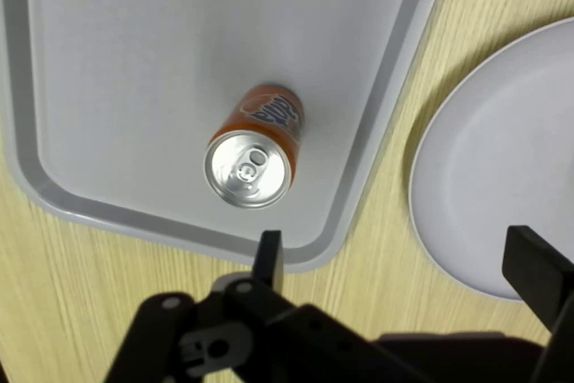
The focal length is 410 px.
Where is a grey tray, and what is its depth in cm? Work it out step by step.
Pixel: (120, 123)
Opposite edges: (3, 136), (382, 136)
Size in the image = 382 - 3 = 379 px
Real size ~ 31.8 cm
Depth = focal length * real size / size in the image = 410 * 31.8 / 379 = 34.4 cm
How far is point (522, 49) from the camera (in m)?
0.301
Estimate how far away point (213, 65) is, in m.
0.325
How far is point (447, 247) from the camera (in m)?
0.393
